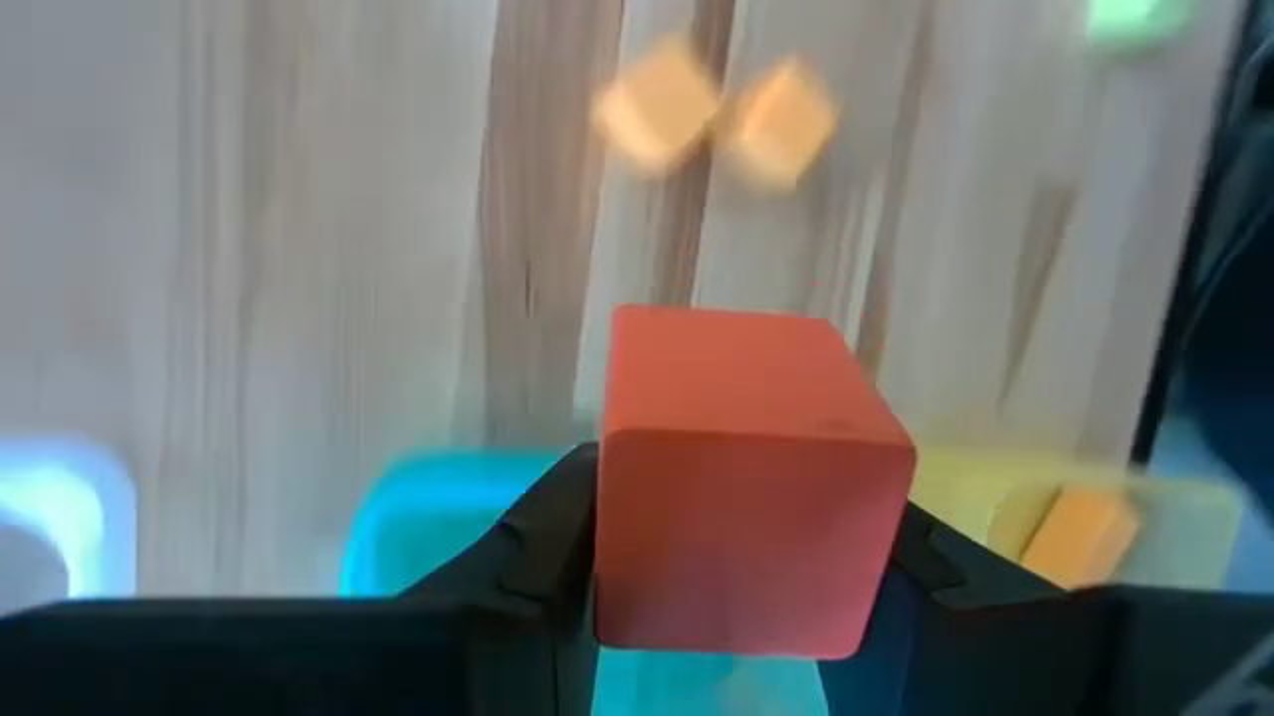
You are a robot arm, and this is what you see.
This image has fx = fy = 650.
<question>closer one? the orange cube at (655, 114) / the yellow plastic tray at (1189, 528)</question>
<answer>The orange cube</answer>
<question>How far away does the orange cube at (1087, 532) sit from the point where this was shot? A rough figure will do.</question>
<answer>~350 mm</answer>
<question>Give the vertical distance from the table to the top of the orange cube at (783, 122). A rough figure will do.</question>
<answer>~30 mm</answer>
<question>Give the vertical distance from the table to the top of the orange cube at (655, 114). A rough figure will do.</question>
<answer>~30 mm</answer>
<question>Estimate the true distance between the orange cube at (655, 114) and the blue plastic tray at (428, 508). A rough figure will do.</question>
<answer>~142 mm</answer>
